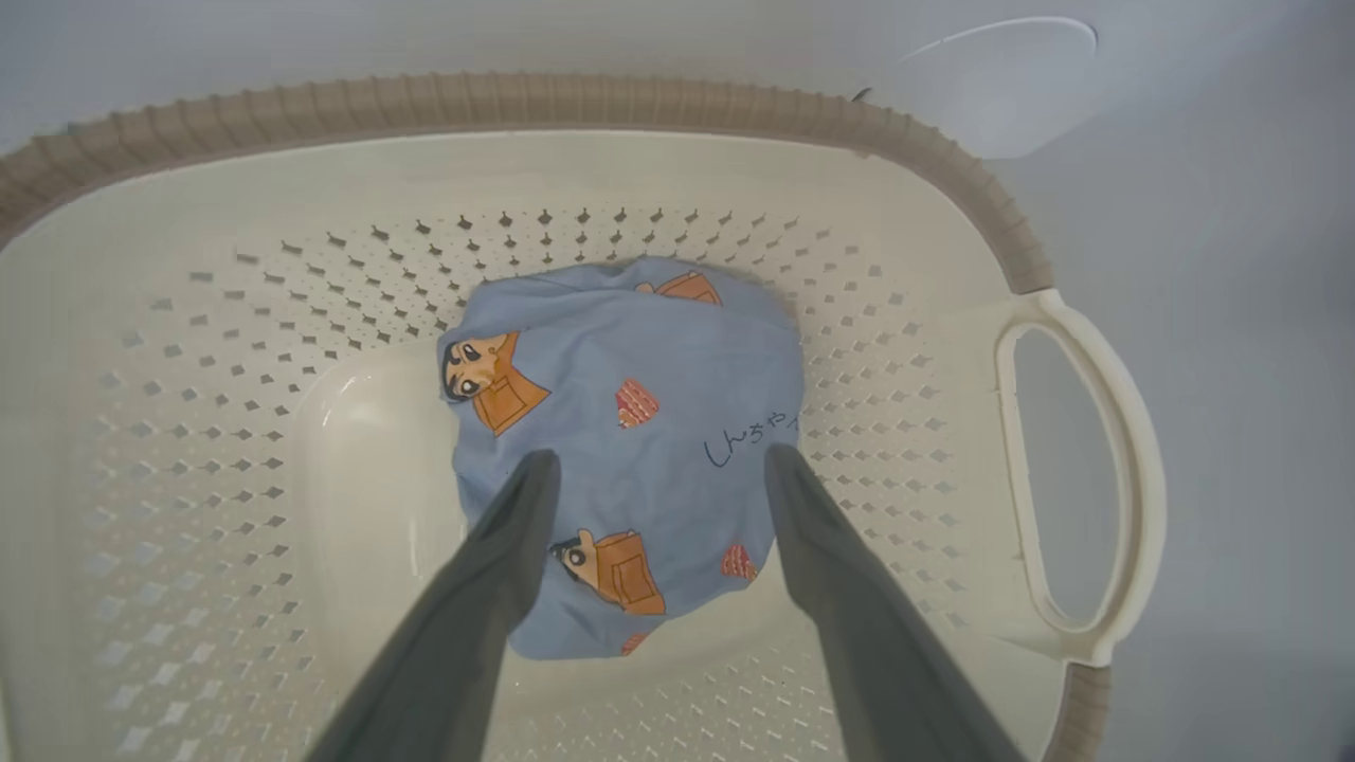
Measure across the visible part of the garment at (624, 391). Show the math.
Real span ≈ 14.7 cm
Edge pixels: (604, 266), (661, 623)
Apparent span = √((661 − 604)² + (623 − 266)²) = 362 px
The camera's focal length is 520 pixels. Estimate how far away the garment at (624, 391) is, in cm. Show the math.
Distance = focal length × real span / apparent span = 520 × 14.7 / 362 = 21.1 cm
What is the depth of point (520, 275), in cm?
19.6
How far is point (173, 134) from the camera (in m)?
0.100
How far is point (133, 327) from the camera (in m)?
0.132
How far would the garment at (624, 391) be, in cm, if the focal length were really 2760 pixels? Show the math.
Distance = focal length × real span / apparent span = 2760 × 14.7 / 362 = 112.1 cm
